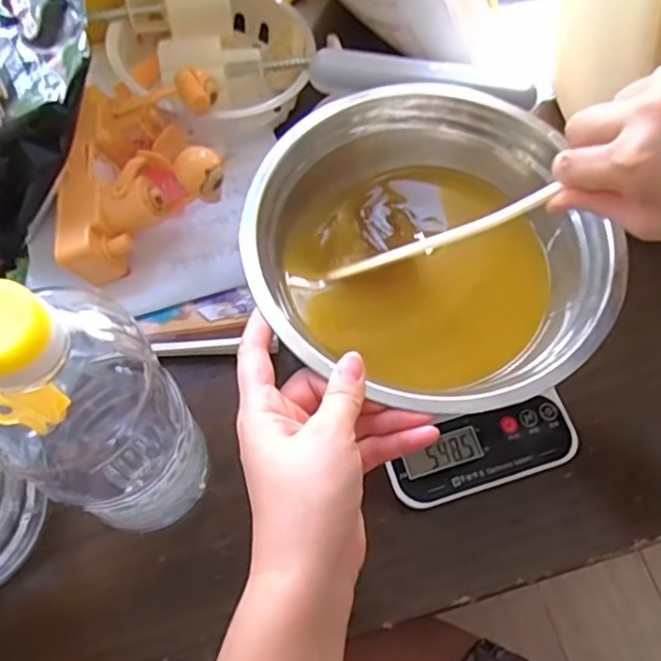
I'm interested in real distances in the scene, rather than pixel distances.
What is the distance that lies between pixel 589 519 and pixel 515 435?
7.7 cm

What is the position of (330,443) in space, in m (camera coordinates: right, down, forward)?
(0.000, 0.053, 0.292)

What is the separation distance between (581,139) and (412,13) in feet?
0.816

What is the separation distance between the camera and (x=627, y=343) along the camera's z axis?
18.46 inches

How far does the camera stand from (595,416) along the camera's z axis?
458mm

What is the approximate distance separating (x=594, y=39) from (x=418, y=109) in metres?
0.146

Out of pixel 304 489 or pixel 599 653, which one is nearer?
pixel 304 489

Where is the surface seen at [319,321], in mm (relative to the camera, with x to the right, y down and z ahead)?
(-7, -6, 394)

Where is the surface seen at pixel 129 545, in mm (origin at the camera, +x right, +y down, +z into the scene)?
(-134, 143, 414)

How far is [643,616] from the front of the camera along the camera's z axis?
0.787 metres

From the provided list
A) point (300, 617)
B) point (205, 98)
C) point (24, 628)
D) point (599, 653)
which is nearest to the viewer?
point (300, 617)

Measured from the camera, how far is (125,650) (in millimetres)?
388

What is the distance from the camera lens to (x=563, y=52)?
0.537 m

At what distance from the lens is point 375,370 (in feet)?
1.376

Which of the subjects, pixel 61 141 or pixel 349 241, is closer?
pixel 61 141

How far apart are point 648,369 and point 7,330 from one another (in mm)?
438

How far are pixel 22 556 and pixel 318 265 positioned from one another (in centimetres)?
27.5

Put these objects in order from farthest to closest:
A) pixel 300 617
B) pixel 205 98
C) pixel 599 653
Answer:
1. pixel 599 653
2. pixel 205 98
3. pixel 300 617

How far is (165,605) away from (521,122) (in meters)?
0.403

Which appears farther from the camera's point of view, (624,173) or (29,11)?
(29,11)

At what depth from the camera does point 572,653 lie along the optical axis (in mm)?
768

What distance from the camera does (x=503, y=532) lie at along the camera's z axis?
417 mm

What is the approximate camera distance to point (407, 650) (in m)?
0.534
